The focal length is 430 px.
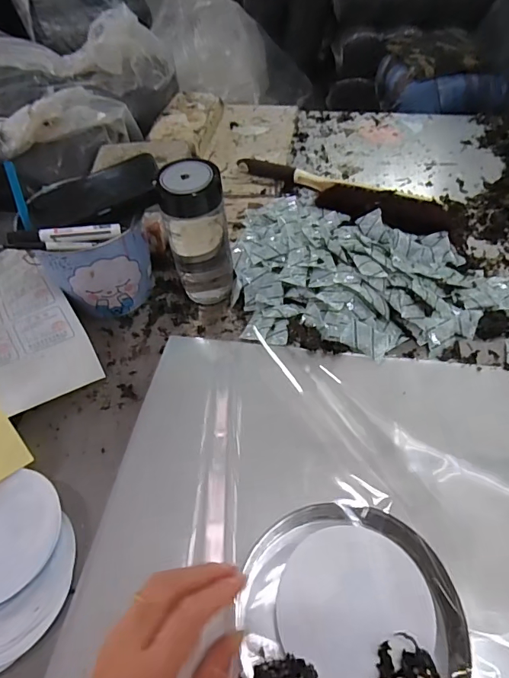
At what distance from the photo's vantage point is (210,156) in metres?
0.817

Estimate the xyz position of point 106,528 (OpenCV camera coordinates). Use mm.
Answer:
(-151, 193, 440)

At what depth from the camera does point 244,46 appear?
6.307 ft

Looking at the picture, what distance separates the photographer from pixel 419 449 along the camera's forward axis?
0.477m

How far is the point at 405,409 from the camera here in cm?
50.1

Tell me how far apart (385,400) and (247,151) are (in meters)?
0.557

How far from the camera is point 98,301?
0.573m

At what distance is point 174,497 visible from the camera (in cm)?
47.7

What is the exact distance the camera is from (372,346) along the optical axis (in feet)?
1.762

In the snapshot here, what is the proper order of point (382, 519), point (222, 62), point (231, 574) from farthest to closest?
1. point (222, 62)
2. point (382, 519)
3. point (231, 574)

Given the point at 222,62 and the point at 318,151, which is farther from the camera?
the point at 222,62

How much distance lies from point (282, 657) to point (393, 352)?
35.4 cm

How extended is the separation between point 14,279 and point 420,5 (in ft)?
6.737

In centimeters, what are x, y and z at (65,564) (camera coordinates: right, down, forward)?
(-18.1, 21.6, 41.4)

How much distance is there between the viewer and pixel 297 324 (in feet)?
1.831

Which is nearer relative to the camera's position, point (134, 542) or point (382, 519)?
point (382, 519)

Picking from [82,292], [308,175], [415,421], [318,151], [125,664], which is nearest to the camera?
[125,664]

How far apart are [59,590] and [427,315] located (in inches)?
20.01

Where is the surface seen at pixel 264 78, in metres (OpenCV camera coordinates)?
(0.048, -1.214, 2.008)

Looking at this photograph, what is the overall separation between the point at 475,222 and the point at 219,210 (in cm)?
42.3

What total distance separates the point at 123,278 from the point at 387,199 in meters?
0.420

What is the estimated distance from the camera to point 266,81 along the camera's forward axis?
79.45 inches

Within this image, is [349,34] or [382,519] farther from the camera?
[349,34]
